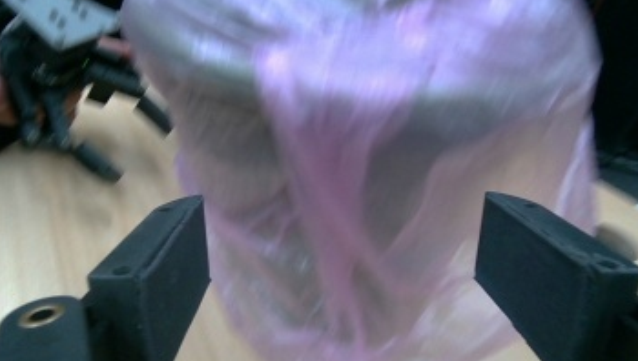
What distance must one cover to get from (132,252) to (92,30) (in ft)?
0.96

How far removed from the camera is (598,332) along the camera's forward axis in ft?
0.22

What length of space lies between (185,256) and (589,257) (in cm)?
7.6

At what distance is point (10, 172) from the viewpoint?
0.37m

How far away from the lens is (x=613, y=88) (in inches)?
60.96

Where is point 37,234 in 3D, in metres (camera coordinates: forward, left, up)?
(0.317, 0.231, -0.044)

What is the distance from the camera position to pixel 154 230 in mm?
78

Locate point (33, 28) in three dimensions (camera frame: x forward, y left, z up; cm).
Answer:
(27.3, 20.0, 10.6)

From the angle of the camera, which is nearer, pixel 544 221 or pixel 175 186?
pixel 544 221

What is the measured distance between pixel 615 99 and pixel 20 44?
183.6cm

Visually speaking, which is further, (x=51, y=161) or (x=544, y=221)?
(x=51, y=161)

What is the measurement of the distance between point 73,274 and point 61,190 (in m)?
0.11

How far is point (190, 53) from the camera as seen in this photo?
0.472 feet

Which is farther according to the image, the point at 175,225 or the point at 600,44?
the point at 600,44

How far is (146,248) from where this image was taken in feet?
0.23

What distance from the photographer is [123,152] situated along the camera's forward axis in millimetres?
412

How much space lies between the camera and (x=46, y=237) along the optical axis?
0.31 meters

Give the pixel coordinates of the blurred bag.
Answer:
(363, 154)
